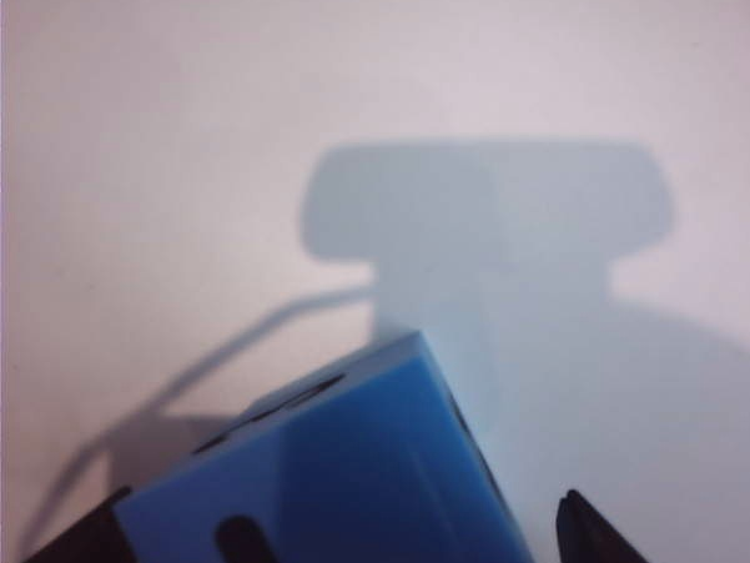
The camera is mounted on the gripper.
**I'd like to know the vertical offset, gripper frame, from my fingers' line to the blue block. [m] Return JSON. Positive means down.**
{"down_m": -0.017}

